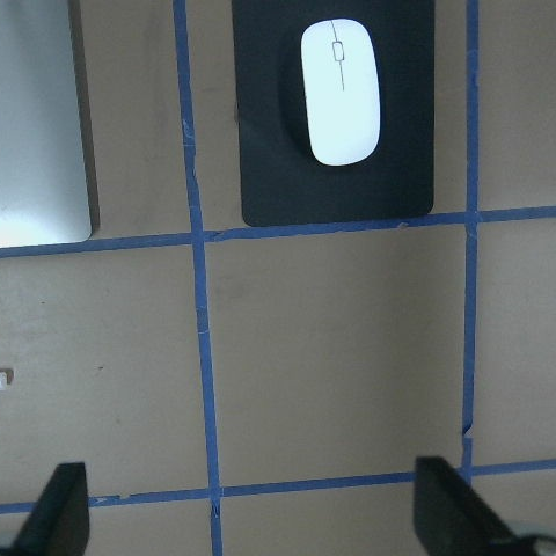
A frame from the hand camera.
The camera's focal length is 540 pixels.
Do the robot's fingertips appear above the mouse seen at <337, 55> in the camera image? No.
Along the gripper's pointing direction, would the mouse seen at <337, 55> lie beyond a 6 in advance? Yes.
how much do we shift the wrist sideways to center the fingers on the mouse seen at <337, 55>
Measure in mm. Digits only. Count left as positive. -89
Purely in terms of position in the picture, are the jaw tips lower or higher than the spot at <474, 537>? Higher.
